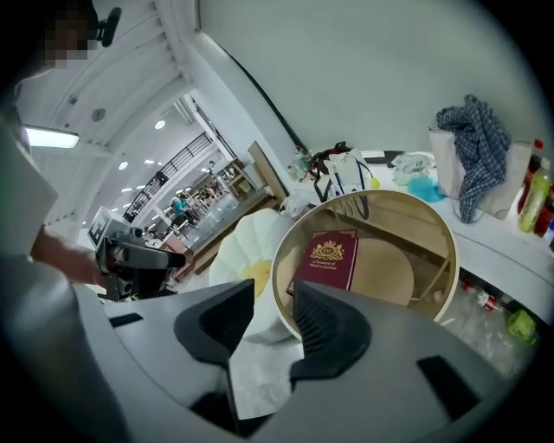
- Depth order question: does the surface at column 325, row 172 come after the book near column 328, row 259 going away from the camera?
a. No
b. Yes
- b. Yes
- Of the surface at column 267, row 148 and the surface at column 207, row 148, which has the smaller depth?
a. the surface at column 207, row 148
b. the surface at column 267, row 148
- b. the surface at column 267, row 148
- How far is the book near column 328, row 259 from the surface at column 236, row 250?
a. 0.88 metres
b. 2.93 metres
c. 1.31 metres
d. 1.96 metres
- a. 0.88 metres
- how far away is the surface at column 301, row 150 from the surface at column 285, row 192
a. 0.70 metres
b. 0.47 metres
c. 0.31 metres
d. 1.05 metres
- a. 0.70 metres
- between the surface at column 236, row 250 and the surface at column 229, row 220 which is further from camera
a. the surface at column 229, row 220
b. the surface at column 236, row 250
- a. the surface at column 229, row 220
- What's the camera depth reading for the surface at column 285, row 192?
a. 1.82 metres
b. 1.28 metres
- a. 1.82 metres
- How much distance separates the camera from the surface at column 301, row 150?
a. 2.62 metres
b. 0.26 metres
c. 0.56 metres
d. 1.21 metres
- d. 1.21 metres
